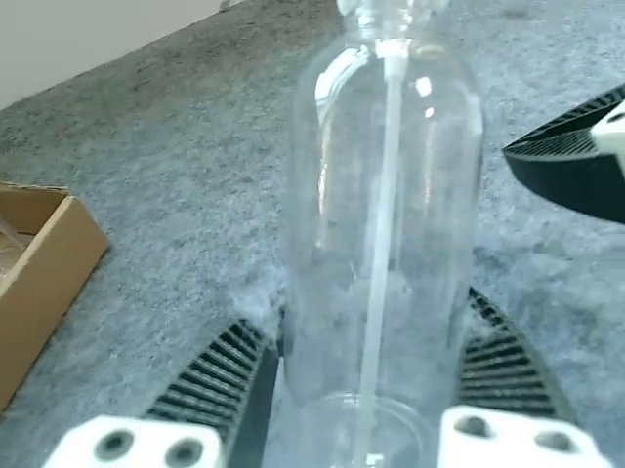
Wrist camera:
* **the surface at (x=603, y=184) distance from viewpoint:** 4.8 in
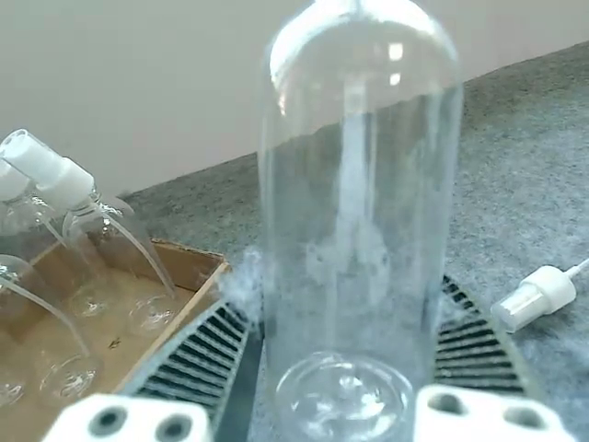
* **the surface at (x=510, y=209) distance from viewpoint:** 12.1 in
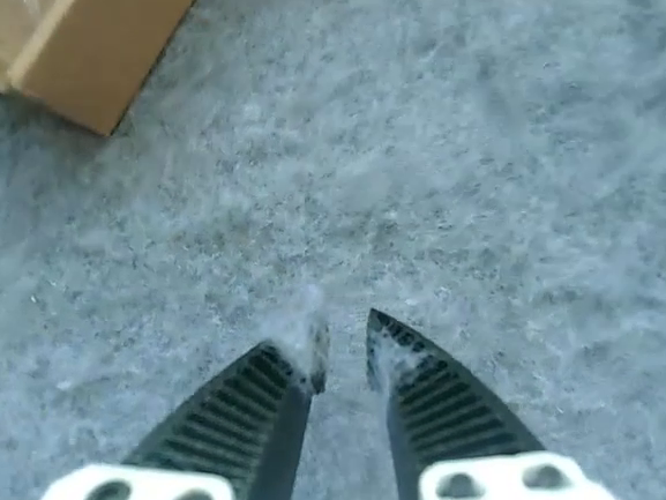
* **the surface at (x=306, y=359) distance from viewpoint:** 4.3 in
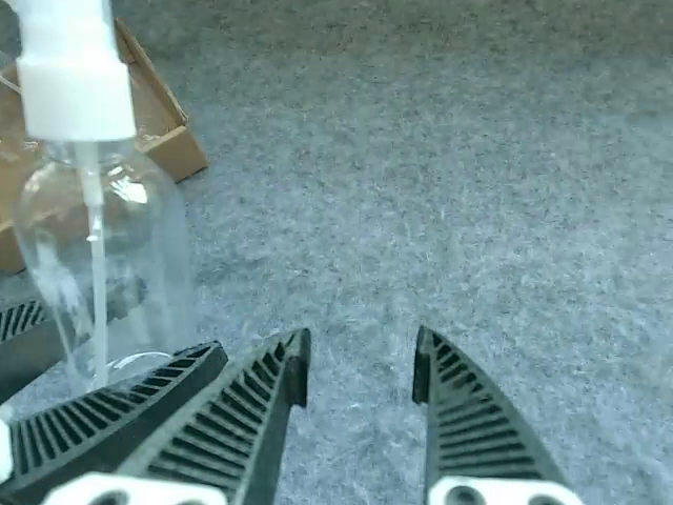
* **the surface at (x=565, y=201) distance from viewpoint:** 11.9 in
